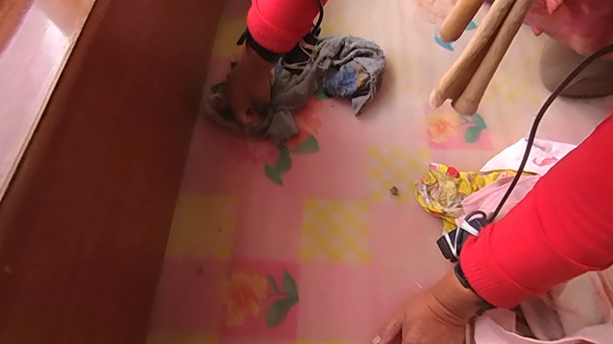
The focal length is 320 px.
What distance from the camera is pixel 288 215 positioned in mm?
532

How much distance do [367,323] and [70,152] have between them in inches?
16.36

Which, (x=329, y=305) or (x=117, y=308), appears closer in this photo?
(x=117, y=308)

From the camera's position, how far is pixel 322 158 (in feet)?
1.90

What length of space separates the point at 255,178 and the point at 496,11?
0.43m

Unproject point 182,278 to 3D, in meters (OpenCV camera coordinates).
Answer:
(-0.185, 0.158, 0.474)

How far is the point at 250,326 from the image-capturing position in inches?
17.86

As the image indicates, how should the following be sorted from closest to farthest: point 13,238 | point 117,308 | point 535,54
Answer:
point 13,238, point 117,308, point 535,54

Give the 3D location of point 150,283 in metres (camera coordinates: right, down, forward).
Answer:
(-0.226, 0.162, 0.463)

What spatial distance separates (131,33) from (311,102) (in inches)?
12.81

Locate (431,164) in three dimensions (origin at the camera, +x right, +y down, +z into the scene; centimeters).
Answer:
(21.9, -1.3, 55.7)

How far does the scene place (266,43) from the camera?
17.00 inches

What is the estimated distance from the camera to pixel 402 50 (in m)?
0.67

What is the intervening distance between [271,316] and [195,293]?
0.12 meters

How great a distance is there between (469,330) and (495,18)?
15.90 inches

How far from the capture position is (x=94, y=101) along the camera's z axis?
12.43 inches

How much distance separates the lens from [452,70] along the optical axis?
0.780 ft

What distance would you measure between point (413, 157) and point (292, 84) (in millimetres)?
263

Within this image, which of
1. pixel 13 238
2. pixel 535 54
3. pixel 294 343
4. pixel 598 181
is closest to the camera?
pixel 13 238

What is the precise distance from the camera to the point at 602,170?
247 millimetres

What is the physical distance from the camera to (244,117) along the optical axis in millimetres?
582

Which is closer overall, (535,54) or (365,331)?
(365,331)

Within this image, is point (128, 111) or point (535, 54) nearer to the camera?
point (128, 111)
